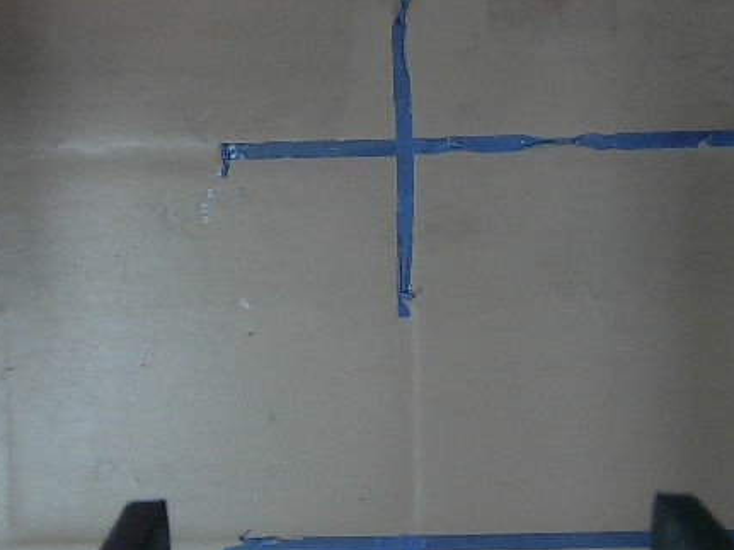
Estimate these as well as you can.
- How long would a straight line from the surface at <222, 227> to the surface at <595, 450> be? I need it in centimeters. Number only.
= 26.4
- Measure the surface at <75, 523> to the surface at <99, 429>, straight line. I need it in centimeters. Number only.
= 6.1
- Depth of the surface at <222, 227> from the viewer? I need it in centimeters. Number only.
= 47.3
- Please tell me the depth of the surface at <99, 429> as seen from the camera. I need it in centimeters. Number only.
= 48.6
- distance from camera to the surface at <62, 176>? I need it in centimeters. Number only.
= 47.0
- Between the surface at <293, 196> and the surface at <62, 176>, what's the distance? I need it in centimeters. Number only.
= 14.1
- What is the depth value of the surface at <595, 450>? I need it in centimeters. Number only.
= 48.8
